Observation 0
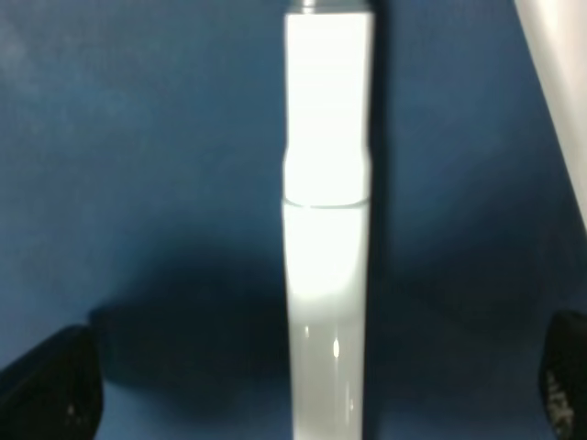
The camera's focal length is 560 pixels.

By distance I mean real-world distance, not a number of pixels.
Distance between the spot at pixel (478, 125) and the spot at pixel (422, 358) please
They're about 0.055 metres apart.

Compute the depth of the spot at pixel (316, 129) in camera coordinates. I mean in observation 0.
It's about 0.095 metres away.

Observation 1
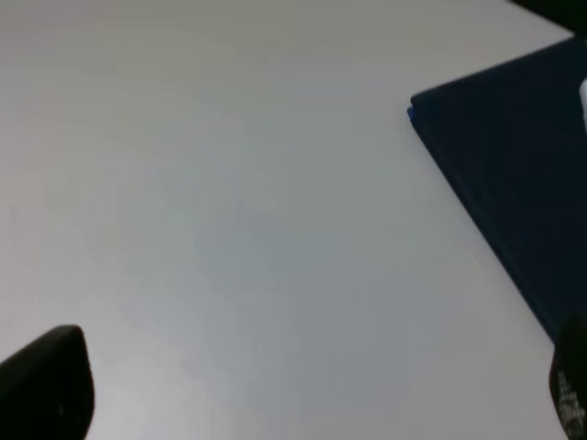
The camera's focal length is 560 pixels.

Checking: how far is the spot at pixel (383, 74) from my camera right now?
About 0.474 metres from the camera.

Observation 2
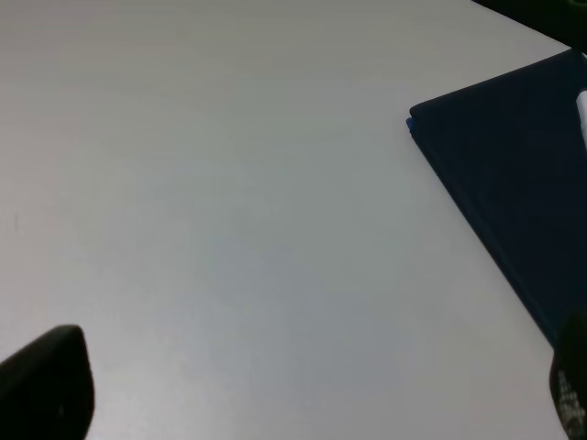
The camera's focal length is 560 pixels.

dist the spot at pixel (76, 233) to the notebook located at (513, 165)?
I get 0.328 metres.

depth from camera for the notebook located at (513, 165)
Depth: 0.415 metres.

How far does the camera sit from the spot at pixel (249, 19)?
About 0.536 metres.

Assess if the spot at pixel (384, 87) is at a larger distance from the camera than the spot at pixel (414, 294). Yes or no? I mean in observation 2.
Yes

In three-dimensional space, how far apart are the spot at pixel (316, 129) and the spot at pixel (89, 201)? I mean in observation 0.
Roughly 0.049 metres in a straight line.

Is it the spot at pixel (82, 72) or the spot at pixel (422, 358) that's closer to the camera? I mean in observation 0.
The spot at pixel (82, 72), by the look of it.

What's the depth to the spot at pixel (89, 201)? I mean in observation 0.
Estimated at 0.113 metres.

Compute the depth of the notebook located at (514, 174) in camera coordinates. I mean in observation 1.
I'd estimate 0.404 metres.

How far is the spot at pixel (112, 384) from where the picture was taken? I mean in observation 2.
Approximately 0.356 metres.

